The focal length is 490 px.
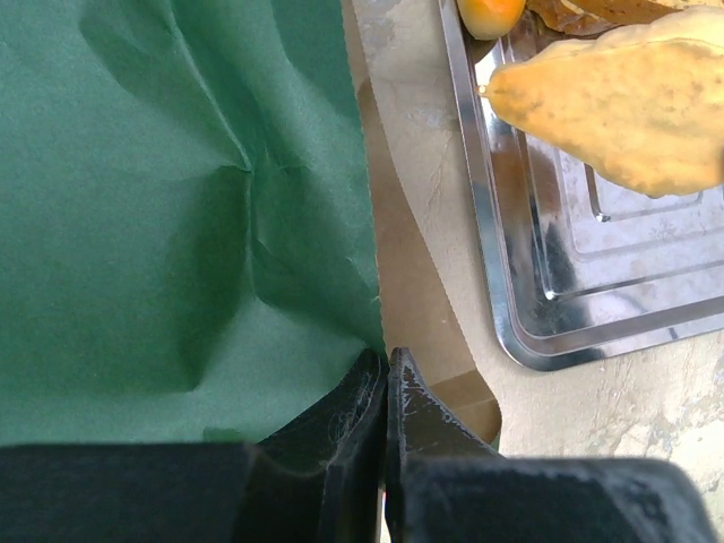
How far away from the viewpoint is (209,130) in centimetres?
23.7

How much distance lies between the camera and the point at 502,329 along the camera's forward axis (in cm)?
28.8

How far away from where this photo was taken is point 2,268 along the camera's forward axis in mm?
243

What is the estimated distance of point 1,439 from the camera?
23.4 cm

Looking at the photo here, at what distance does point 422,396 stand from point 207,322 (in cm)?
17.7

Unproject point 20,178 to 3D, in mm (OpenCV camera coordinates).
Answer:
(-157, -43, 242)

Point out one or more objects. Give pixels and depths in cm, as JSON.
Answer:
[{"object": "tan toast", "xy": [652, 102], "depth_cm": 18.2}]

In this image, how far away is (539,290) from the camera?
296mm

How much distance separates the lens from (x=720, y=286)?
0.314 m

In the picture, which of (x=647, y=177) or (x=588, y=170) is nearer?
(x=647, y=177)

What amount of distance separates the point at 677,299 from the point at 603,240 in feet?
0.228

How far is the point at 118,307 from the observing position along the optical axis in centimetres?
24.8

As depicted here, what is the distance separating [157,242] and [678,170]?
0.239 meters

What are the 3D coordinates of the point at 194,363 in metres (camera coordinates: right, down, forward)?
(-0.083, 0.046, 0.253)

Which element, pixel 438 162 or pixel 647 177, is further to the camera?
pixel 438 162

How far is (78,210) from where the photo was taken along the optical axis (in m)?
0.244

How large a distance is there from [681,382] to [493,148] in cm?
20.7

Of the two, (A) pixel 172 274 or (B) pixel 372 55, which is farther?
(B) pixel 372 55
